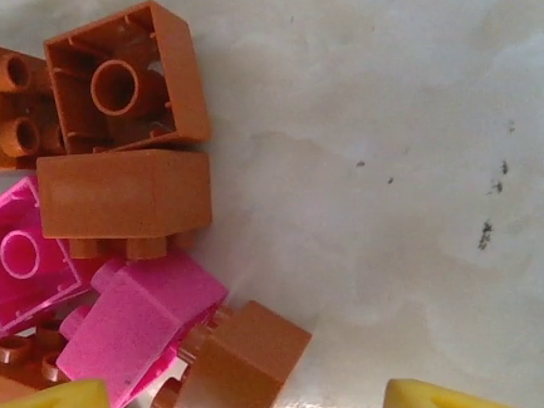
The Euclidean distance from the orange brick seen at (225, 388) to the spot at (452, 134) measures 0.079 metres.
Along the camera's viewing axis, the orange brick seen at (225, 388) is 0.111 metres out.
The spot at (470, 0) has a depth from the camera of 0.116 metres.
